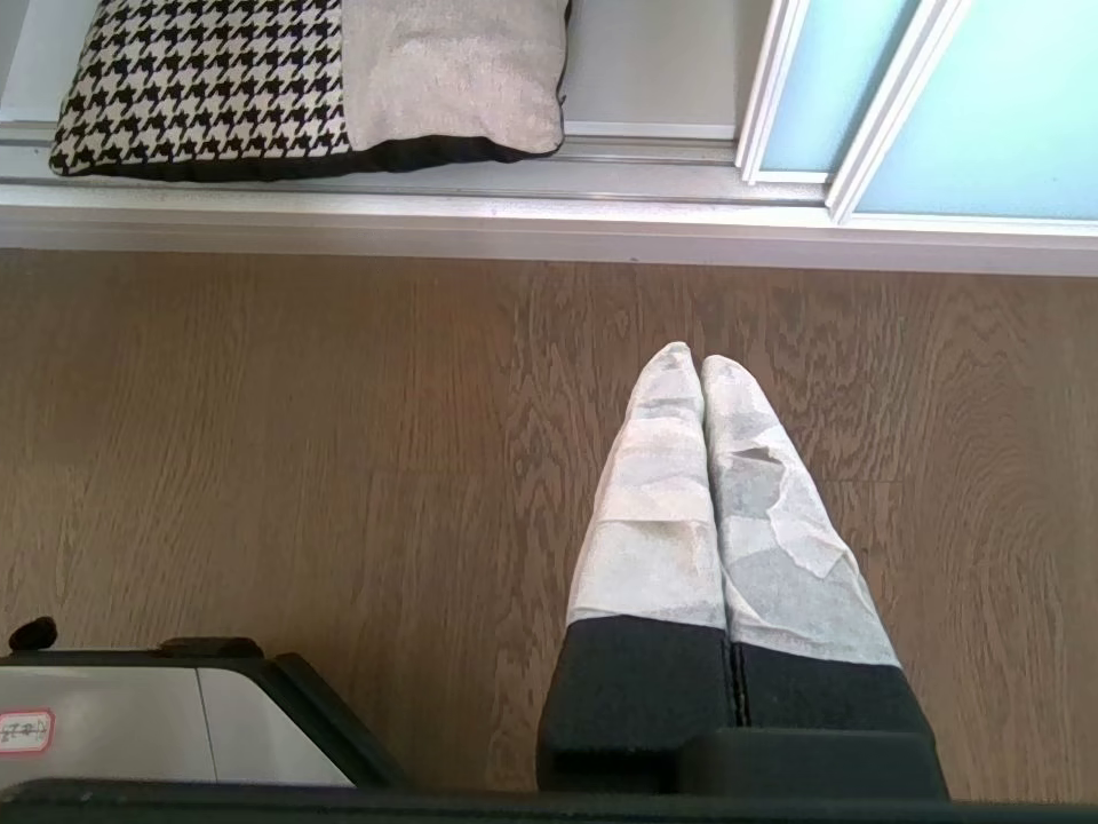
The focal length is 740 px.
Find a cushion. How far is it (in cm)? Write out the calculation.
Position in the image: (235, 89)
Endpoints: (70, 90), (558, 90)
Size in pixels = 558 - 70 = 488 px
Real size: about 39.1 cm
Depth = focal length * real size / size in pixels = 740 * 39.1 / 488 = 59.3 cm
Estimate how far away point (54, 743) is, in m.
0.39
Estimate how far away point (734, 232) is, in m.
0.70
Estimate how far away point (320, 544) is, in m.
0.68
